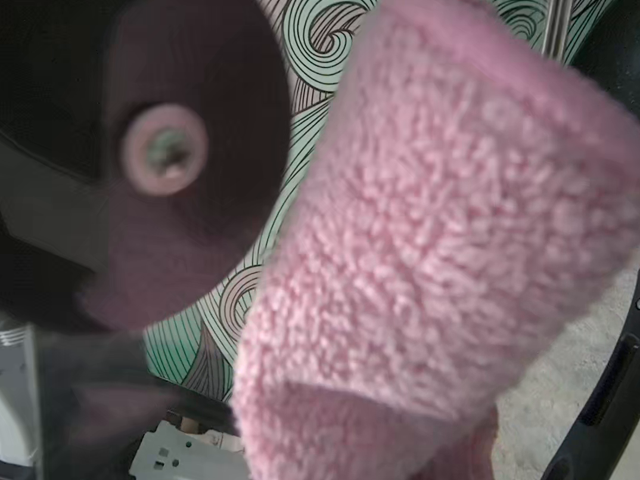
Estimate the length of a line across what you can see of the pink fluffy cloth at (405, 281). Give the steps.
Physical span ≈ 4.2 cm
Edges: (285, 225), (546, 347)
Span in the image = √((546 − 285)² + (347 − 225)²) = 288 px
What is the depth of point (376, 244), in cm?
5.6
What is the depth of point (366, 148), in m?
0.056
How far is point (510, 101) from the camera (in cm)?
5.0
